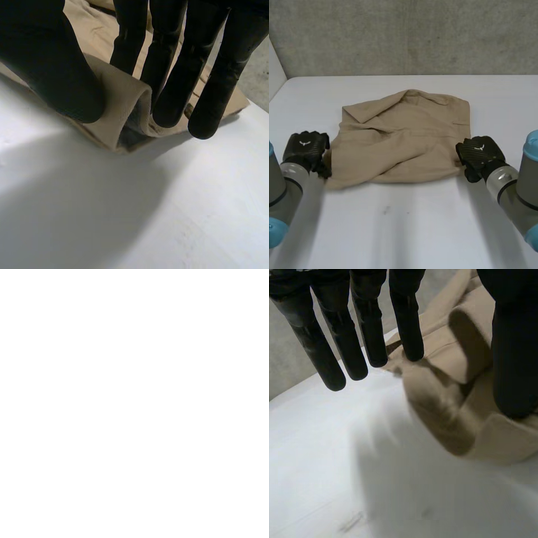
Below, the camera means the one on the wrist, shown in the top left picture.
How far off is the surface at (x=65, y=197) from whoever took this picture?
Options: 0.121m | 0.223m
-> 0.121m
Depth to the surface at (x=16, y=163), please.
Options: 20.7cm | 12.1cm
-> 12.1cm
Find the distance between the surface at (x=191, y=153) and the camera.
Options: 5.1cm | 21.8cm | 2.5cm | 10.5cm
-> 21.8cm
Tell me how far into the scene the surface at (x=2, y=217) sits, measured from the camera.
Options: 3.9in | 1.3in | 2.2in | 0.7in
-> 3.9in
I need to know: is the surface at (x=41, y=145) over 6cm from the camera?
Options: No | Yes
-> Yes
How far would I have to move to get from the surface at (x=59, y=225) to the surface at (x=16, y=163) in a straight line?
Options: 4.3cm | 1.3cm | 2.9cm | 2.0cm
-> 4.3cm
